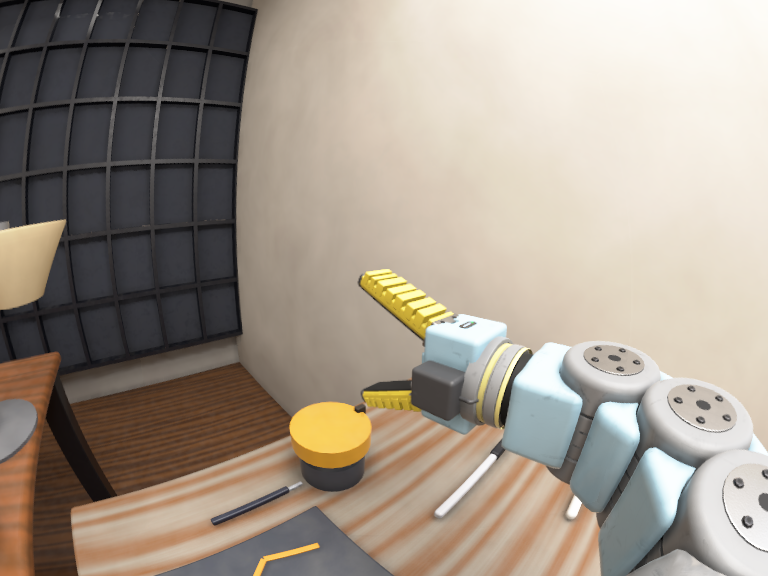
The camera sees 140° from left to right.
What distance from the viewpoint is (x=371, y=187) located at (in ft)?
3.033

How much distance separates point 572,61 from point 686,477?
0.726m

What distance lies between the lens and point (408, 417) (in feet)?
1.955

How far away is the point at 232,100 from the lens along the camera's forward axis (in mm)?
1595

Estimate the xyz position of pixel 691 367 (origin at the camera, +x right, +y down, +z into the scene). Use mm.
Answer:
(592, 153, 385)

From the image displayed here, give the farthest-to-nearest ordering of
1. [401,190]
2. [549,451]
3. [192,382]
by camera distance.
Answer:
[192,382] → [401,190] → [549,451]

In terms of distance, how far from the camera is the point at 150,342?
61.58 inches

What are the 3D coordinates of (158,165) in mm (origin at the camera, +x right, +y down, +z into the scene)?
(-1299, -706, 1394)

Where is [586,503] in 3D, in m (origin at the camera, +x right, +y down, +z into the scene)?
(0.114, 0.121, 0.122)

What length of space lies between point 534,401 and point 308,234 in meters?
1.147

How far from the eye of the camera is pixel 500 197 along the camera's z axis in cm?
64.7

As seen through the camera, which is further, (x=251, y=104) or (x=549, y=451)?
(x=251, y=104)

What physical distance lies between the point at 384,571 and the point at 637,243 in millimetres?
661

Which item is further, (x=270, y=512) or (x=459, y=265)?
(x=459, y=265)

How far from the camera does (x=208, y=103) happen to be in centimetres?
144.9

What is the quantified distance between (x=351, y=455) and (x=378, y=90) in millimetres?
952

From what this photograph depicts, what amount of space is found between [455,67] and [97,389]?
8.220 feet

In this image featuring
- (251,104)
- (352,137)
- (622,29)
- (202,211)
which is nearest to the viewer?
(622,29)

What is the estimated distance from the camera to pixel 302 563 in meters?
0.267

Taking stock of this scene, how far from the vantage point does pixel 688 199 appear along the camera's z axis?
0.362 m

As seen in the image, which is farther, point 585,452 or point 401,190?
point 401,190

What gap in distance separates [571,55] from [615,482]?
0.734m

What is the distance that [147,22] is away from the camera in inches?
39.43
